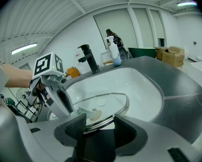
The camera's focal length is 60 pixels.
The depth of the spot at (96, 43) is 92.7 inches.
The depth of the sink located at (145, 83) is 6.9 inches.
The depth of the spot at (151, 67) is 8.1 inches.
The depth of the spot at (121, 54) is 66.9 inches.
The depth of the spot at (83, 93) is 15.6 inches.
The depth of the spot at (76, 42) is 91.9 inches.
